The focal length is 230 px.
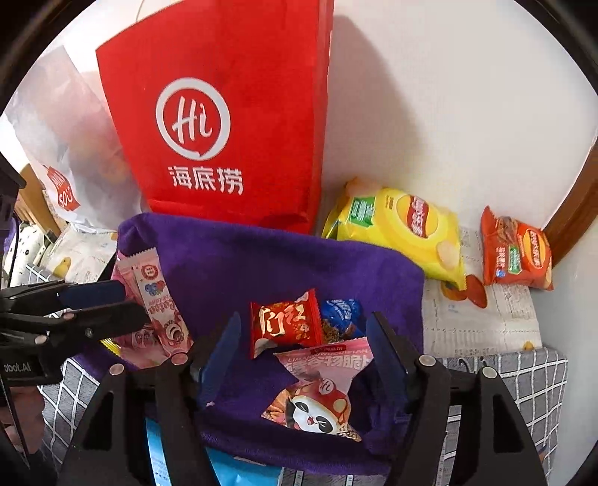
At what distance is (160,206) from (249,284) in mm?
165

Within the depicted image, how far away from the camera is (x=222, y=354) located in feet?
0.27

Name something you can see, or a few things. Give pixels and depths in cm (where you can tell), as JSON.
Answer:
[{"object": "red candy packet", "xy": [285, 321], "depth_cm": 18.5}, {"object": "pink panda packet", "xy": [317, 396], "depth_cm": 12.5}, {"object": "purple cloth-lined bin", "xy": [261, 262], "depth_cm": 24.7}, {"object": "orange chip bag", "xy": [515, 254]}, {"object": "red paper bag", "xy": [224, 123], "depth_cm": 16.1}, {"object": "yellow chip bag", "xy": [400, 227], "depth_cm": 24.7}]

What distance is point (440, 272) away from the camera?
0.769 feet

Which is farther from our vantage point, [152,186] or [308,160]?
[152,186]

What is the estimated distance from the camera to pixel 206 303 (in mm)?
218

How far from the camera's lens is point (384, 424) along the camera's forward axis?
5.23 inches

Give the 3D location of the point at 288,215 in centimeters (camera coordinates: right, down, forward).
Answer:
(-1.6, -3.9, 22.7)

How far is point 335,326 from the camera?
0.19 m

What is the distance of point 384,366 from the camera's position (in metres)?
0.08

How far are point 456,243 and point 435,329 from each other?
0.11 meters

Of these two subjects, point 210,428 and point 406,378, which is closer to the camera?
point 406,378

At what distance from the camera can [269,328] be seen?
0.18 meters

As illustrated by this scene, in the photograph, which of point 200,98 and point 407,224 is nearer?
point 200,98

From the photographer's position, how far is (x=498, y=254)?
0.801ft

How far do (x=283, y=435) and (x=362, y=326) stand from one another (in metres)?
0.12

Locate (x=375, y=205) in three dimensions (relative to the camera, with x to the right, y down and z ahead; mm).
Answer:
(83, -57, 256)

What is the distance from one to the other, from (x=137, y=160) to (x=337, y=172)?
0.851 feet
